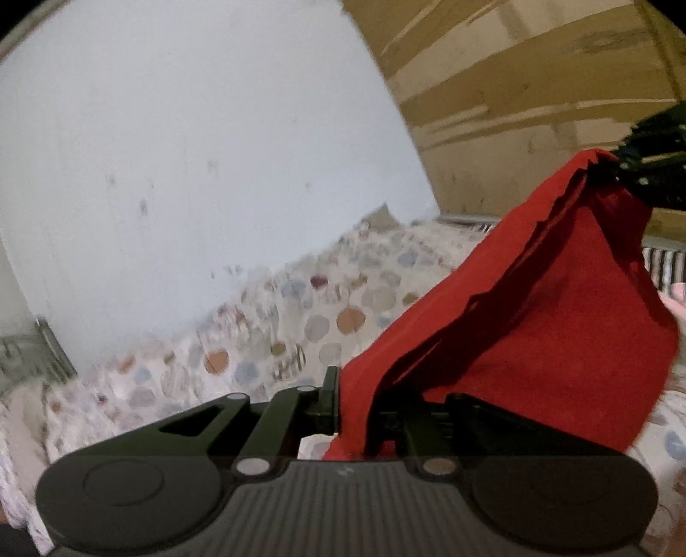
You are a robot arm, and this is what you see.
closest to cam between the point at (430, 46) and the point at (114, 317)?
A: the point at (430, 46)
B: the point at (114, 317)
A
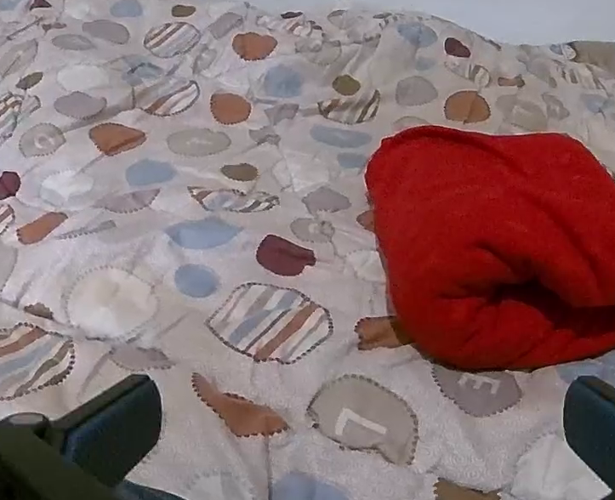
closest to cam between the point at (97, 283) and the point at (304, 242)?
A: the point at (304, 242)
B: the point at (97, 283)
B
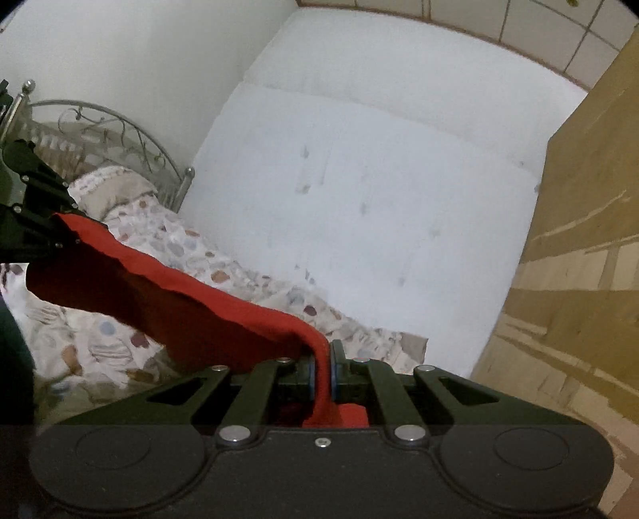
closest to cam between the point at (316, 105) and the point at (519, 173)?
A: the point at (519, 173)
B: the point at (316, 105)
A
